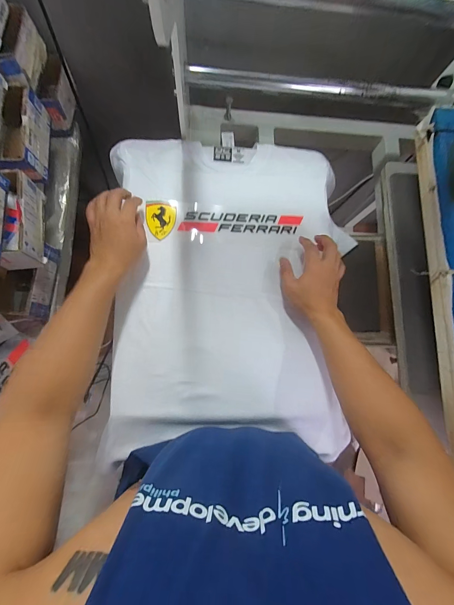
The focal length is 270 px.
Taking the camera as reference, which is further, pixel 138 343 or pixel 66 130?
pixel 66 130

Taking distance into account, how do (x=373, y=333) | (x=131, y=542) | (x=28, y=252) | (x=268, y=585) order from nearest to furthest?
(x=268, y=585) < (x=131, y=542) < (x=28, y=252) < (x=373, y=333)

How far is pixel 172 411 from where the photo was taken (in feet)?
1.56

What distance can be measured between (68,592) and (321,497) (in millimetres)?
194

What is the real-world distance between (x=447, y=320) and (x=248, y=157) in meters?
0.48

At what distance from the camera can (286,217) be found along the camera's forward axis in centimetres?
55.2

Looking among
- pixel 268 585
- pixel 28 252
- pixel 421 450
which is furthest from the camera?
pixel 28 252

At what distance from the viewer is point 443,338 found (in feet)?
1.49

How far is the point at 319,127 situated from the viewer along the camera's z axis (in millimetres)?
783

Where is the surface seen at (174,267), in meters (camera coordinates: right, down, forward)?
(-0.100, -0.066, 0.516)

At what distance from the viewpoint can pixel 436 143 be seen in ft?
1.56

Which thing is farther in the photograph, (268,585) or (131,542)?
(131,542)

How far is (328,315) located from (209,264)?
234 millimetres

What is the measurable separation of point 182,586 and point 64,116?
0.86 metres

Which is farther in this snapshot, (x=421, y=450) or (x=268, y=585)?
(x=421, y=450)

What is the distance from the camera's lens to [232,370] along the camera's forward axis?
0.50m

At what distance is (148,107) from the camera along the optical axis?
76.9 cm

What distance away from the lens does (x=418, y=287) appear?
560 mm

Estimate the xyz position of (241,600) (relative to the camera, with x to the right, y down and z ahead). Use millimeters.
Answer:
(8, 176, 160)

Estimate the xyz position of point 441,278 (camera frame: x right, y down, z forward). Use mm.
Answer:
(361, -40, 457)

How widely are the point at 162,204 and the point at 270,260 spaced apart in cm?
24.0

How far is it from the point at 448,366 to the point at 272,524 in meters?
0.40

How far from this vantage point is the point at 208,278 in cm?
51.7
